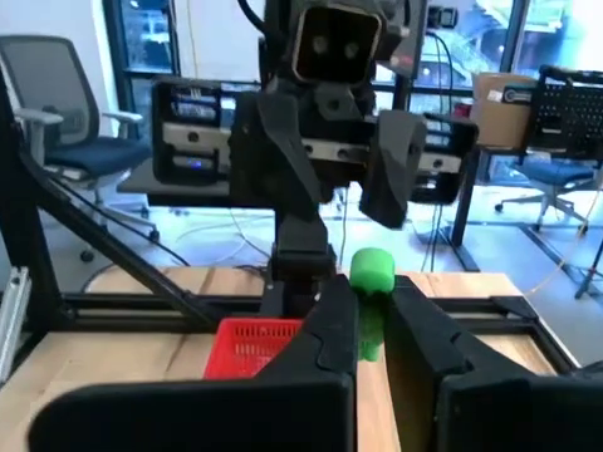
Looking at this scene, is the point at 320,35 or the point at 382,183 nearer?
the point at 382,183

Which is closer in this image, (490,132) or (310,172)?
(310,172)

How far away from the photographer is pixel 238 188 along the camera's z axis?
216 millimetres

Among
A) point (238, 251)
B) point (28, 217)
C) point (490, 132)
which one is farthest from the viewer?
point (238, 251)

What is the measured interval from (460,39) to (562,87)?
1595 mm

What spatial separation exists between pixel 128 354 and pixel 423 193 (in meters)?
0.485

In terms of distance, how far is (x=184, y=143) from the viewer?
0.730 feet

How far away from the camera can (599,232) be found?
290.6cm

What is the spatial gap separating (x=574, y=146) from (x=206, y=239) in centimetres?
216.0

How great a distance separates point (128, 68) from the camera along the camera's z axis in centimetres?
334.3

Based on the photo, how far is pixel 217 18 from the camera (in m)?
2.805

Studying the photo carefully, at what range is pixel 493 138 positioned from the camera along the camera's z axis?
2.109 metres

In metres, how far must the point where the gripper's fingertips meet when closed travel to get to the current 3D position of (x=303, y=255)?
0.443

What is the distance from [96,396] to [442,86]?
3609 millimetres

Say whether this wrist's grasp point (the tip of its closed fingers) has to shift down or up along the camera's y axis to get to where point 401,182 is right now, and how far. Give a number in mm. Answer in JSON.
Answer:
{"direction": "up", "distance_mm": 38}

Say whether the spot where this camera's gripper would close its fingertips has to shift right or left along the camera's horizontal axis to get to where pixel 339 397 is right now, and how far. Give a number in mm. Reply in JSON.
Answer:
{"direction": "left", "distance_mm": 17}

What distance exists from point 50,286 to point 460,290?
643 millimetres

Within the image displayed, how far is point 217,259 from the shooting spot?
7.813 ft

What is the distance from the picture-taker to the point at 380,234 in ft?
9.292

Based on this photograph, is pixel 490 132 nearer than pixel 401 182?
No

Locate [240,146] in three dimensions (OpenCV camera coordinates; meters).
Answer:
(-0.030, -0.040, 0.206)

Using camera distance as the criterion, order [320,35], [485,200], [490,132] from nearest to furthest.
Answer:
[320,35] < [490,132] < [485,200]

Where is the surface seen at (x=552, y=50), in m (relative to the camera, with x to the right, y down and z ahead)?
(2.079, -1.458, 3.168)

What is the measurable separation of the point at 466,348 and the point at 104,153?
2.590m

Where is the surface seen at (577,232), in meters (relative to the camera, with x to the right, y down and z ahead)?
(2.098, 0.053, 2.896)

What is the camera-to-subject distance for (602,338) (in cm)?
188.4

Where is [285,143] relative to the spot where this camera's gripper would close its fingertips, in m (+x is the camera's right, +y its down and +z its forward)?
(-0.028, -0.057, 0.082)
